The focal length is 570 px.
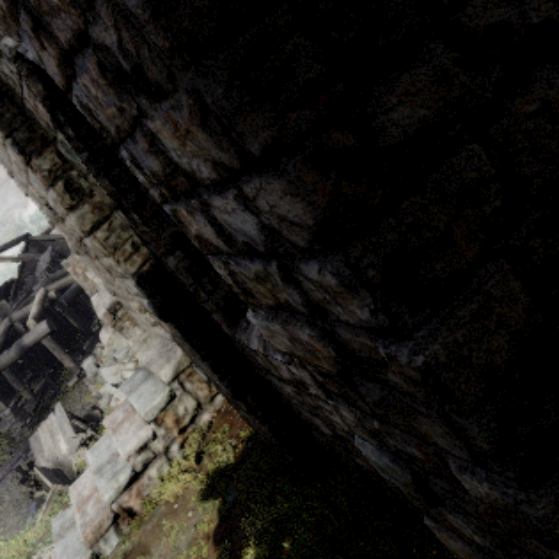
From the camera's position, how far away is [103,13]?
5.24 feet

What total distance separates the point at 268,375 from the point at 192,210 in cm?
410

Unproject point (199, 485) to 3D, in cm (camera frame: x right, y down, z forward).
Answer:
(-135, 333, 913)

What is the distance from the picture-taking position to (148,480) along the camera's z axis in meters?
10.2

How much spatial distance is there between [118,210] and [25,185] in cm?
694

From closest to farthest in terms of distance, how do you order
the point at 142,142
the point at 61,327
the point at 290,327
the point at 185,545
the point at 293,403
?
the point at 142,142
the point at 290,327
the point at 293,403
the point at 185,545
the point at 61,327

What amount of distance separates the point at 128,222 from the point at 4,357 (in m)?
18.4

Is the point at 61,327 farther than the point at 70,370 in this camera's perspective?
Yes

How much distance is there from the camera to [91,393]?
18405mm

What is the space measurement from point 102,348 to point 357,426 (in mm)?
17813

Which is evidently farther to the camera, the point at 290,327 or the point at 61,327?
the point at 61,327

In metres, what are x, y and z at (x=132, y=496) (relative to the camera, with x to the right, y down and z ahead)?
(-2.72, 3.92, 10.05)

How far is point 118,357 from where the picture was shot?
1667cm

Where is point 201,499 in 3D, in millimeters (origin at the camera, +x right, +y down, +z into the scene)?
(-1257, 3388, 8700)

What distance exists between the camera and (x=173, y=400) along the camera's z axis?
10.3 meters

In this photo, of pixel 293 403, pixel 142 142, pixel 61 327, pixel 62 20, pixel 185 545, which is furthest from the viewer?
pixel 61 327

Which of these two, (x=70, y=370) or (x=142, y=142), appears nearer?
(x=142, y=142)

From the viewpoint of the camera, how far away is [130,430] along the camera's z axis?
10.6 meters

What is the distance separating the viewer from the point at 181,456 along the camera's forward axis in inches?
403

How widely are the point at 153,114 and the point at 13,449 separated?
20.2 m

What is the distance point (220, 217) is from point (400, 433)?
1230 millimetres

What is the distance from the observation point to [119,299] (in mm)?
14228

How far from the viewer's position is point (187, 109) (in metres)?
1.67
